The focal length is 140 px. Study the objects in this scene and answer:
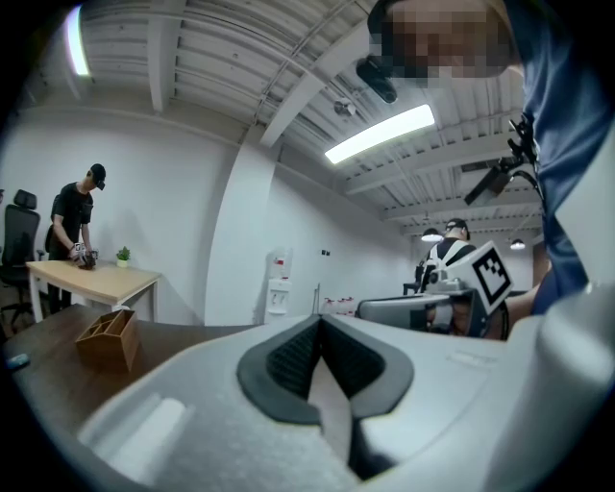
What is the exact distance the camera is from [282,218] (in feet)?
6.899

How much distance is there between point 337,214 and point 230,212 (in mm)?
1951

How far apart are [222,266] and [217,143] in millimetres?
1576

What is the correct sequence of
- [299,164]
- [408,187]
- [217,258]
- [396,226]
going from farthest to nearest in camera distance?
[396,226]
[408,187]
[299,164]
[217,258]

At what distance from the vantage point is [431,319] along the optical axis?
0.106 m

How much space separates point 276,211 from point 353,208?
1.794 metres

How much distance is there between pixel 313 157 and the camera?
89.33 inches

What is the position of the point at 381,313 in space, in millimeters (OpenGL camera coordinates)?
(69, -69, -126)

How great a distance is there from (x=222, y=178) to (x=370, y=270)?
3522 mm

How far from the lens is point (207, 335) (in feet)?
1.554

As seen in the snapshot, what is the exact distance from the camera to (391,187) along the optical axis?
2.794 metres

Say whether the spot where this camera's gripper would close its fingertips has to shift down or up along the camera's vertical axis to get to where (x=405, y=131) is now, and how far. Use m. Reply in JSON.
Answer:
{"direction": "up", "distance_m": 1.010}

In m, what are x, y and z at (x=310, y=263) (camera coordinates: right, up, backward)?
(-0.011, -0.332, -2.399)

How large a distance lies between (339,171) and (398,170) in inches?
42.47

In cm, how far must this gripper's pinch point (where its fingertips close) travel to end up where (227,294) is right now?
173.9

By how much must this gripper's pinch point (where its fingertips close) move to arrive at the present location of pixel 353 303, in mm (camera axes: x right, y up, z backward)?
(838, -1153, -2641)

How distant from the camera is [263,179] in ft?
5.582

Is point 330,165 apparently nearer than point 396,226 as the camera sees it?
Yes

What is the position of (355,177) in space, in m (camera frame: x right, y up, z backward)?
(0.857, 1.319, -2.626)

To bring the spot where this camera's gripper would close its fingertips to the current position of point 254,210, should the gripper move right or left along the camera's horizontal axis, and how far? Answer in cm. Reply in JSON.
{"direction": "left", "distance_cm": 70.2}

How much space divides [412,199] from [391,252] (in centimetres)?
174.2

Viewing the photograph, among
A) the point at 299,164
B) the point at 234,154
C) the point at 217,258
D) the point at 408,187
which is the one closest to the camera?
the point at 217,258

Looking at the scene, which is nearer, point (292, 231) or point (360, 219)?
point (292, 231)

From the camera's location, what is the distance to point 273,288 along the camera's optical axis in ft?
5.545

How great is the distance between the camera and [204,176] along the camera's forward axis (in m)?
1.406

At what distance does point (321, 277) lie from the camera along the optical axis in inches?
99.45
